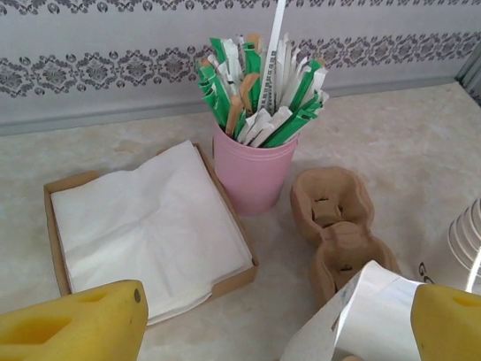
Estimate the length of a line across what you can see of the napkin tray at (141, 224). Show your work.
Physical size ≈ 21.3 cm
Edge pixels: (56, 267), (232, 212)
Apparent size = √((232 - 56)² + (267 - 212)²) = 184 px
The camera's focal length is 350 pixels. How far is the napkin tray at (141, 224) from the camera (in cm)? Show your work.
Distance = focal length × physical size / apparent size = 350 × 21.3 / 184 = 40.5 cm
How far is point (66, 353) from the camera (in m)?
0.061
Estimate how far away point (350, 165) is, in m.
0.610
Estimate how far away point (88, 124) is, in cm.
57.6
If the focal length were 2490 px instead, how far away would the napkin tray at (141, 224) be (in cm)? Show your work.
Distance = focal length × physical size / apparent size = 2490 × 21.3 / 184 = 288.2 cm
